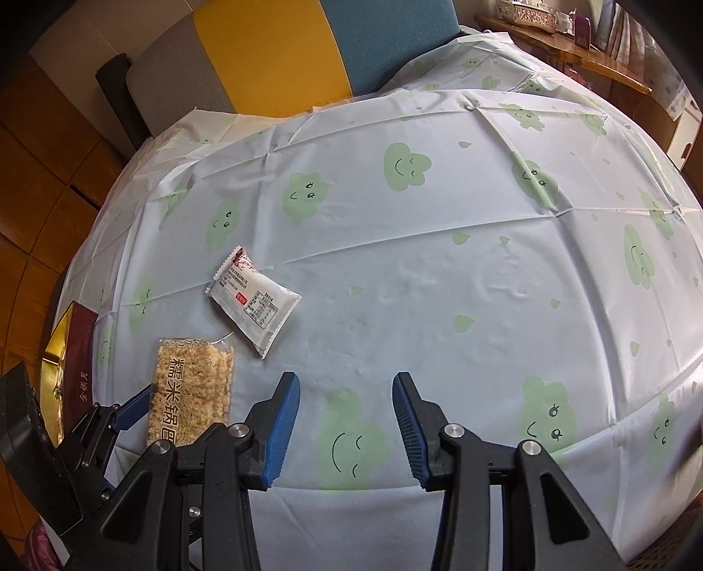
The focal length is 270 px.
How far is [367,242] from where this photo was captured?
0.654 ft

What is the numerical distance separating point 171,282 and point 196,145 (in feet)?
1.538

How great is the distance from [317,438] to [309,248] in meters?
0.142

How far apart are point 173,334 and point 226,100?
2.733 feet

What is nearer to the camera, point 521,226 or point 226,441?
point 226,441

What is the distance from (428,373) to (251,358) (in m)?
0.123

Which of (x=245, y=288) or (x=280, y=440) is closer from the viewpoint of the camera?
(x=280, y=440)

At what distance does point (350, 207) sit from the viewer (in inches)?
8.55

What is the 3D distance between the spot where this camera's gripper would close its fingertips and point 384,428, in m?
0.045

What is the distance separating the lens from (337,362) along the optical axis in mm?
171

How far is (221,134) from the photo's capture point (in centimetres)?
56.7

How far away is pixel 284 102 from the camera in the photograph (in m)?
0.649

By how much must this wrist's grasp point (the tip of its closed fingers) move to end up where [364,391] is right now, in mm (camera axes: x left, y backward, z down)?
(-11, -30, 15)

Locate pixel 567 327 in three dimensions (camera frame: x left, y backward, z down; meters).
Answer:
(-0.147, -0.135, 0.014)

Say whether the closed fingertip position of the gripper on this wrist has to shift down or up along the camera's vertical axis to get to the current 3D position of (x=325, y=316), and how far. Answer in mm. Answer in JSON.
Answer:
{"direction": "up", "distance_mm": 30}

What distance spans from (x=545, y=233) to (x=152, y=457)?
256mm

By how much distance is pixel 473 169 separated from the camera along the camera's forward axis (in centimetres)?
19.9

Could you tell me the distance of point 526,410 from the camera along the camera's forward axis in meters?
0.126

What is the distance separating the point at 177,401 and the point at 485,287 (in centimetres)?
23.1

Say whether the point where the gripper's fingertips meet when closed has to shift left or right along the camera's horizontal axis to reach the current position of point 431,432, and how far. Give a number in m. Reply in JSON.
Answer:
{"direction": "right", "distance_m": 0.026}

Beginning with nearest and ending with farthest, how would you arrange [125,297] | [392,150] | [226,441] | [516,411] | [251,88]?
[226,441]
[516,411]
[392,150]
[125,297]
[251,88]

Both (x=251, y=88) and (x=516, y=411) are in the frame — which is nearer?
(x=516, y=411)

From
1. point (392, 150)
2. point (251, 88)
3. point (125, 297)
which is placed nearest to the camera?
point (392, 150)

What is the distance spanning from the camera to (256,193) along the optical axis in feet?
0.841

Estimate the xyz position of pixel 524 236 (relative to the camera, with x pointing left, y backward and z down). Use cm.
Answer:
(-13.4, -16.6, -5.3)

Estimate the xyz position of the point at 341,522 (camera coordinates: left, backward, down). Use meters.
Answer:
(0.003, -0.127, 0.133)

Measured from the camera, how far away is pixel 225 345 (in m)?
0.197
